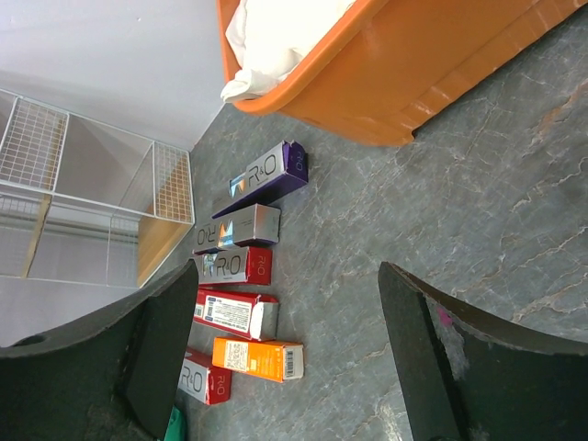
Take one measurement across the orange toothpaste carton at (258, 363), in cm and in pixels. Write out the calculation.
Actual span ≈ 3.9 cm
Opposite edges: (257, 376), (260, 342)
Apparent span = sqrt((260 - 257)^2 + (376 - 342)^2) = 34 px
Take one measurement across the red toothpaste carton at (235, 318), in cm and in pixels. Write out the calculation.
Actual span ≈ 5.3 cm
Opposite edges: (234, 333), (238, 292)
Apparent span = sqrt((238 - 234)^2 + (333 - 292)^2) = 41 px
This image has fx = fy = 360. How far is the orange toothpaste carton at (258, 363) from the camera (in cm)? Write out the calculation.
Distance = focal length * actual span / apparent span = 360 * 3.9 / 34 = 41.3 cm
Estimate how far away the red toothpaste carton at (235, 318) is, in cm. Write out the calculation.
Distance = focal length * actual span / apparent span = 360 * 5.3 / 41 = 46.5 cm
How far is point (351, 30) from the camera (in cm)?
20.8
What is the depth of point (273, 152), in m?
0.469
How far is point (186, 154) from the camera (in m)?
0.807
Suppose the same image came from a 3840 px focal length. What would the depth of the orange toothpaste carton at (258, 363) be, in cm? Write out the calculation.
Distance = focal length * actual span / apparent span = 3840 * 3.9 / 34 = 440.5 cm
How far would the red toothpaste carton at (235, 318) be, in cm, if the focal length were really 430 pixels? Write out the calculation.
Distance = focal length * actual span / apparent span = 430 * 5.3 / 41 = 55.6 cm
